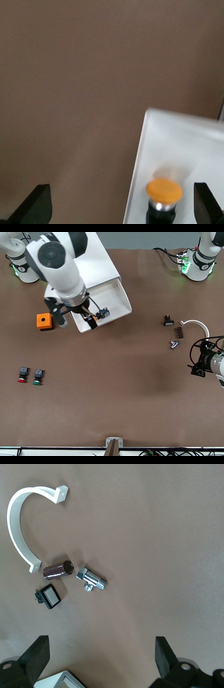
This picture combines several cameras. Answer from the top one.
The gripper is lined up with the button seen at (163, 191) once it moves 3.9 centimeters to the right and 4.9 centimeters down.
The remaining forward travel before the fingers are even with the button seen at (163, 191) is 8.9 centimeters.
